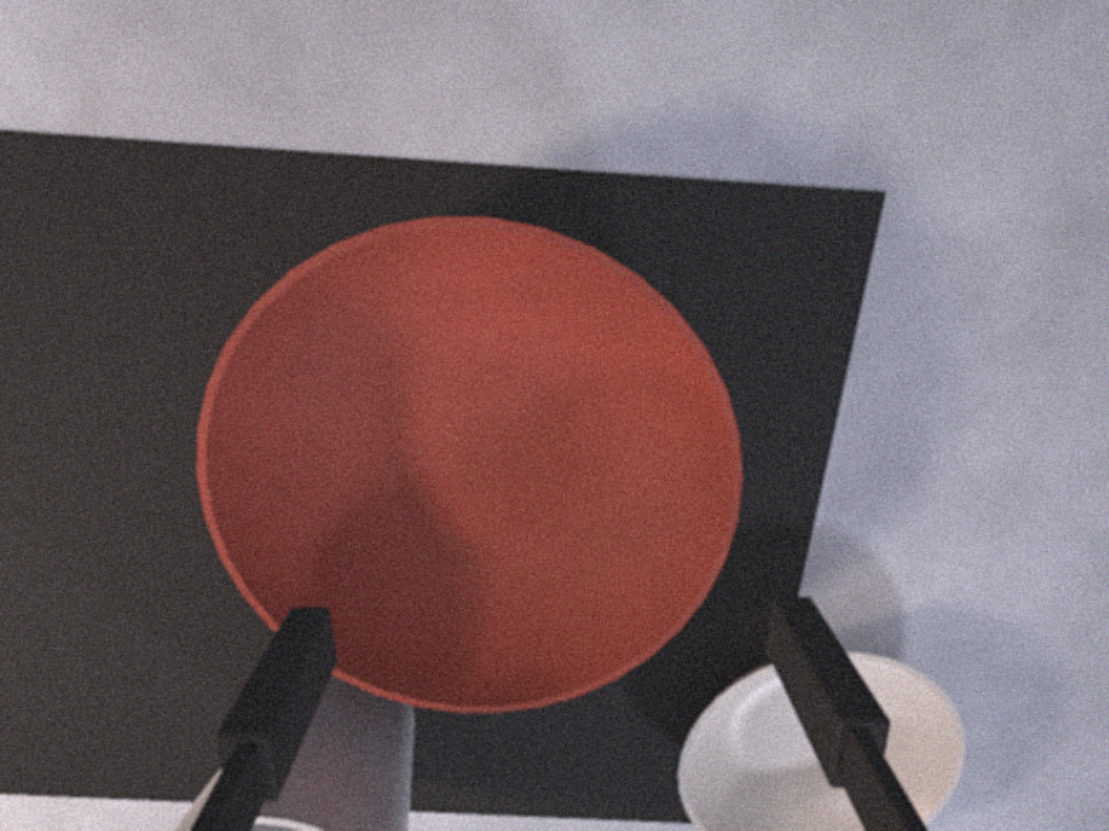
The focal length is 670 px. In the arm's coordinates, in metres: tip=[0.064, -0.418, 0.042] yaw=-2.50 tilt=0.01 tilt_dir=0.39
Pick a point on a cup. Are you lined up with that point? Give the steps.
Cup: at (343, 769)
Going straight down, the gripper lands at: (550, 420)
Offset right in the picture ≈ -0.079 m
Offset up in the picture ≈ -0.114 m
Picture right, in the arm's axes = (cos(yaw), sin(yaw)) = (cos(-2.50), sin(-2.50)) = (-0.801, -0.598)
Picture up, in the arm's axes = (-sin(yaw), cos(yaw)) = (0.598, -0.801)
Move = offset right × picture right + offset up × picture up = -0.079 × (-0.801, -0.598) + (-0.114) × (0.598, -0.801) = (-0.005, 0.139) m
Goal = tip + move = (0.064, -0.418) + (-0.005, 0.139) = (0.059, -0.279) m
Length of the move = √((-0.005)² + 0.139²) = 0.139 m
Lined up (within 0.02 m)? 0.139 ≥ 0.02, so no
